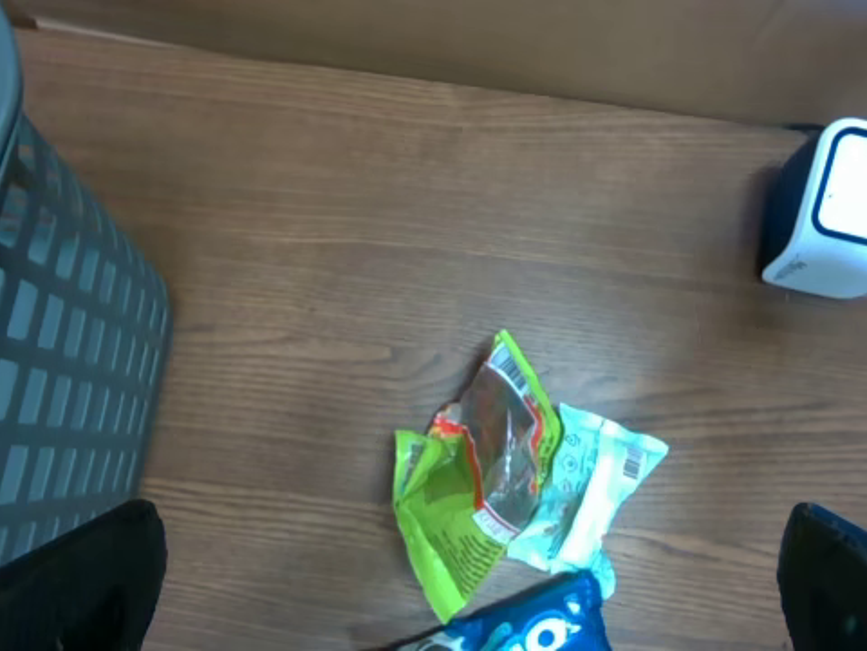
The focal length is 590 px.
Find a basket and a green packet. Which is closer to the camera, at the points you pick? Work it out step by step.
Basket: at (26, 299), depth ≈ 26.9 cm
Green packet: at (472, 467), depth ≈ 40.8 cm
Depths: 26.9 < 40.8
Closer to the camera: basket
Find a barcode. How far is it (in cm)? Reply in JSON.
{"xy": [501, 362], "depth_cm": 43.1}
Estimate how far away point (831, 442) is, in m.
0.484
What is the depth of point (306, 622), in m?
0.431
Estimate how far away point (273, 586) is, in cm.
43.6
